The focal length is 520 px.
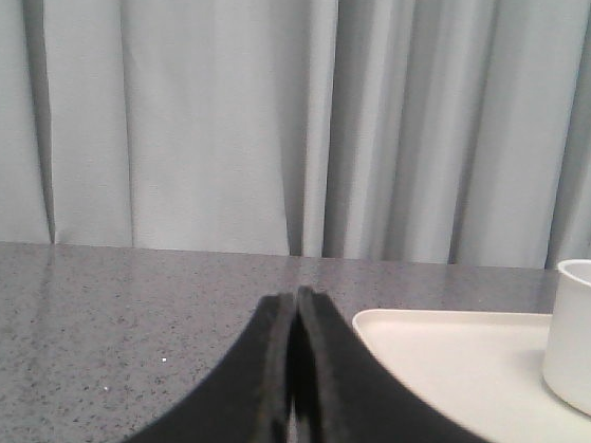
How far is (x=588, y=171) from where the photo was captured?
0.69 metres

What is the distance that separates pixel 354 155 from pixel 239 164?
0.15m

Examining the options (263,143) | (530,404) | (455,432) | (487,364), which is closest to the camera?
(455,432)

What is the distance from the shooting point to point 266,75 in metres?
0.60

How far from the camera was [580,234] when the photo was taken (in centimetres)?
71.4

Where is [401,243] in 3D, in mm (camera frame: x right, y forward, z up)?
(143, 704, -30)

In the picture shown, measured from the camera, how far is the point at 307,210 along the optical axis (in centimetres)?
65.6

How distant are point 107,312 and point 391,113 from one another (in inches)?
16.38

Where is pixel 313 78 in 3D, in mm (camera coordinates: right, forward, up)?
(21, 616, 171)

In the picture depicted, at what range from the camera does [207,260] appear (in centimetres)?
60.1

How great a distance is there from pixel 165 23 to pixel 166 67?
0.156 feet

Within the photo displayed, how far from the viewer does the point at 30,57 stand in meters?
0.56

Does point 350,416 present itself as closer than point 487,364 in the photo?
Yes

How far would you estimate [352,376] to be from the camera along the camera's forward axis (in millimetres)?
81

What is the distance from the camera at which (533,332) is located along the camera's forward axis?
0.47 m

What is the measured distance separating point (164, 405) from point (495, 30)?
1.970 feet

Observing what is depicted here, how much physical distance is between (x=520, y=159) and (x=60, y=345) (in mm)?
578

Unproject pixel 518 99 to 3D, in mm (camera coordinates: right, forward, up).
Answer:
(286, 666, 156)

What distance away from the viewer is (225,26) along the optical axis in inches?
22.77

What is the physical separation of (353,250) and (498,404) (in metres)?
0.35

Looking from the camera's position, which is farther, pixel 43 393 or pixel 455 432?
pixel 43 393

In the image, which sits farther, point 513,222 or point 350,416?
point 513,222

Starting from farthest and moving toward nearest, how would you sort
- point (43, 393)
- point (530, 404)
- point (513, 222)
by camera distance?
point (513, 222) → point (530, 404) → point (43, 393)
